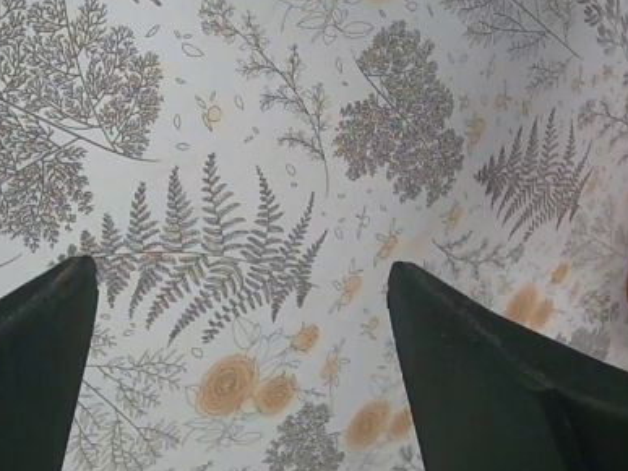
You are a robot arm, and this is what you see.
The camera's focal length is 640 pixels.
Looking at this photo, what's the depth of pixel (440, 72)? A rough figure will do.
38 cm
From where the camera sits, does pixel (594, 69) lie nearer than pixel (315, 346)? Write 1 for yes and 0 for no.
0
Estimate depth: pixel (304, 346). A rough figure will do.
39 cm
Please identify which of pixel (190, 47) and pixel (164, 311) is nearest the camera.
pixel (190, 47)
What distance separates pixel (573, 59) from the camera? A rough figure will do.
47 cm
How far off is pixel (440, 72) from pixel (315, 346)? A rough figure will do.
18 cm
